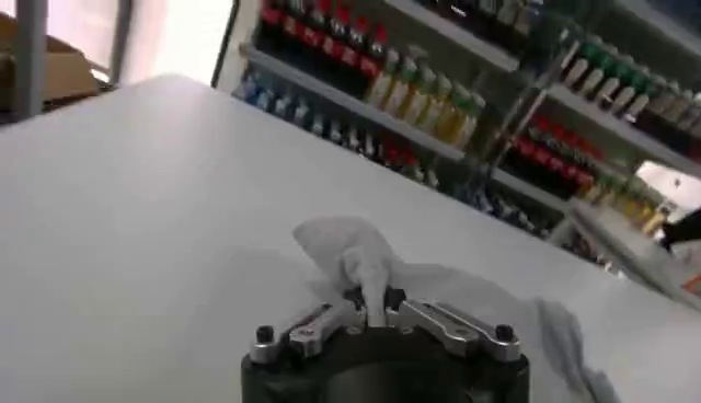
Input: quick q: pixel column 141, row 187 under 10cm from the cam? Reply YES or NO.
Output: NO
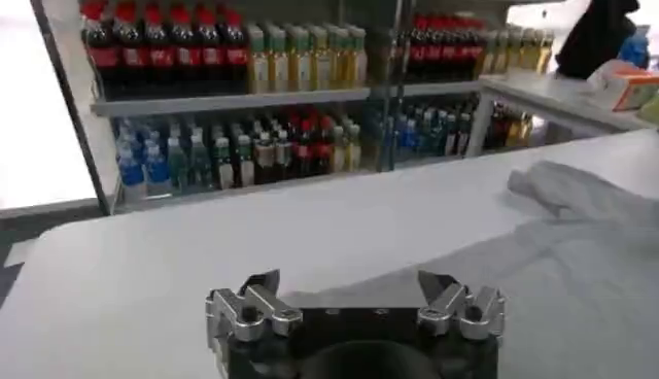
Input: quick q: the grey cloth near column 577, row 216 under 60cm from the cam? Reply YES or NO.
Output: YES
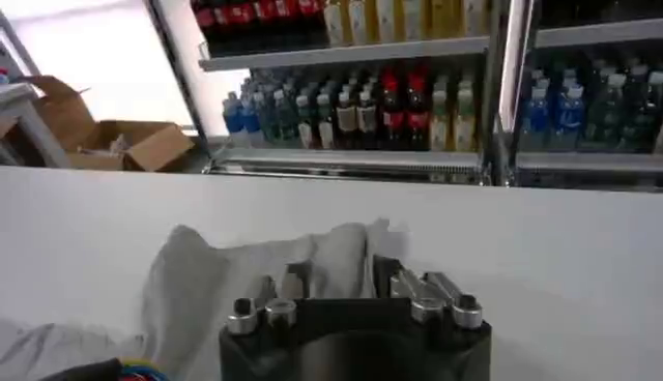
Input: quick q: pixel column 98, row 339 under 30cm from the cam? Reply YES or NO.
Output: YES
